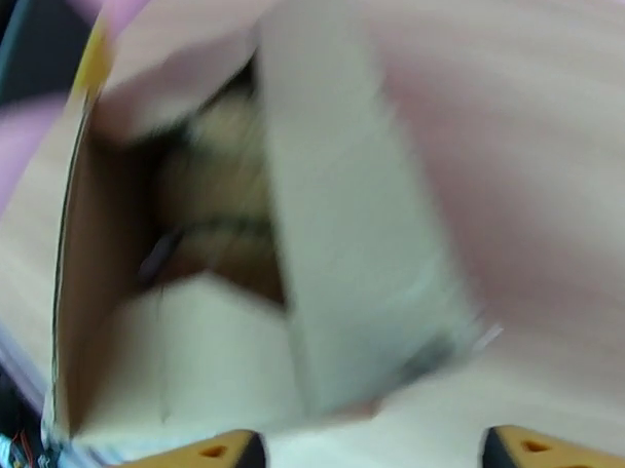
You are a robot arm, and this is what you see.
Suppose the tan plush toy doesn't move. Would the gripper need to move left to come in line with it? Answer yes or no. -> Yes.
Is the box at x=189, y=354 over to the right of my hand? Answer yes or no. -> No.
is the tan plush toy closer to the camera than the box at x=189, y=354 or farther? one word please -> Farther.
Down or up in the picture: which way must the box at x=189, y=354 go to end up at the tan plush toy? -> Up.
